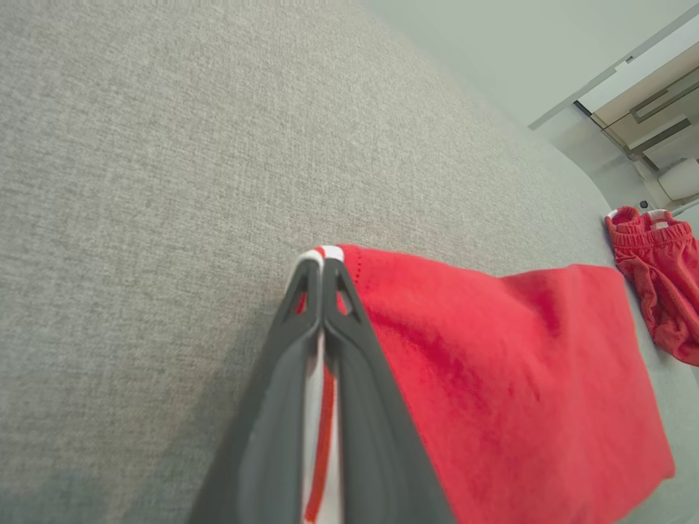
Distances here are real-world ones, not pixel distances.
Between pixel (658, 81) and pixel (65, 295), the distance is 369.0 cm.
Pixel (658, 81) lies at roughly 264.7 cm from the camera.
Of pixel (467, 48) and pixel (220, 122), the lower depth value goes to pixel (220, 122).
Along the camera's viewing axis, pixel (577, 89) is 74.3 cm out.
